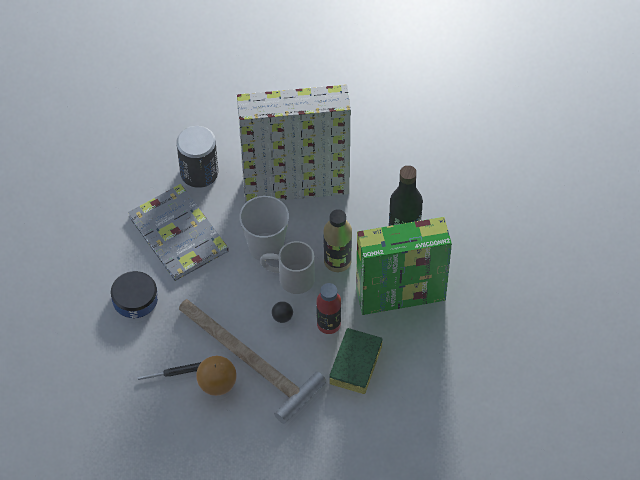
[request] I need to know if the cup seen at column 264, row 225 is closer than 2 m to the camera.
(A) Yes
(B) No
[reply] B
[request] I need to know if point column 352, row 282 is closer than 6 m to the camera.
(A) Yes
(B) No
[reply] A
[request] I need to know if the can seen at column 134, row 294 is closer than 6 m to the camera.
(A) No
(B) Yes
[reply] B
[request] I need to know if the bottle seen at column 337, row 242 is closer than 5 m to the camera.
(A) Yes
(B) No
[reply] A
[request] I need to know if the box seen at column 295, row 142 is closer than 2 m to the camera.
(A) No
(B) Yes
[reply] A
